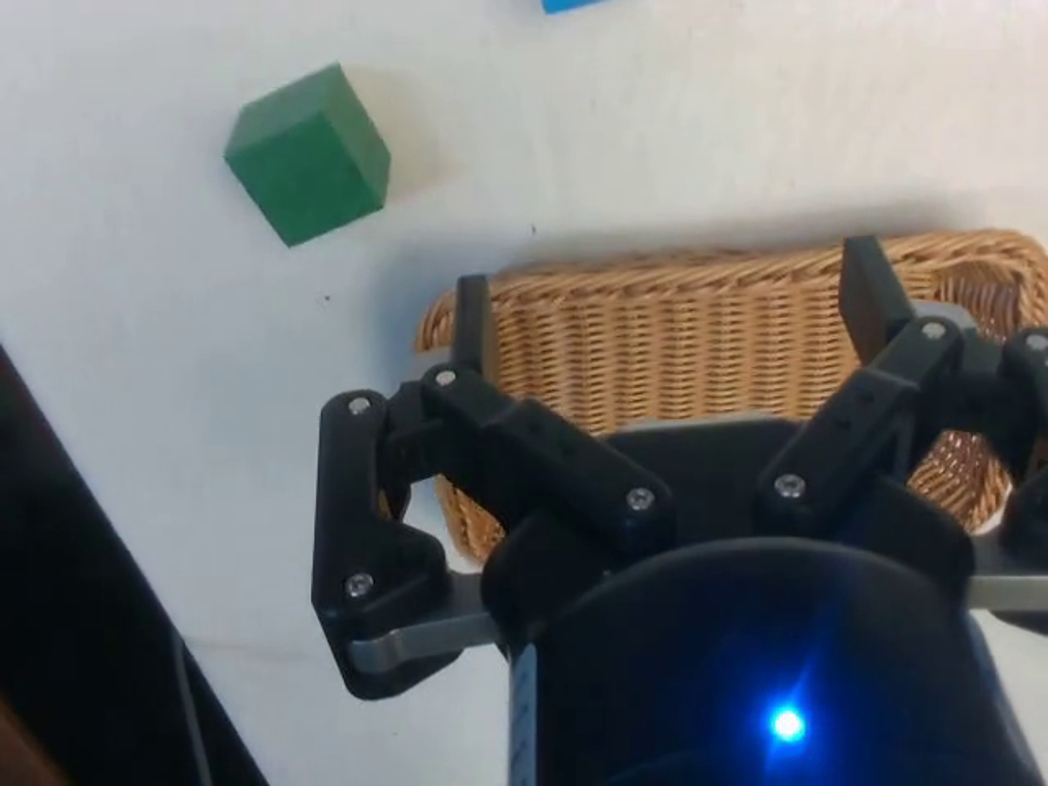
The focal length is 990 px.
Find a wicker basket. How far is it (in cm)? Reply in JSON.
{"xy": [672, 334], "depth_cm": 52.4}
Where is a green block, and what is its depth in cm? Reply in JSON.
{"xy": [307, 154], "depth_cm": 41.4}
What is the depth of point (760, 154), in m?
0.473
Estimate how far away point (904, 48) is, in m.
0.442
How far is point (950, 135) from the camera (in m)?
0.469
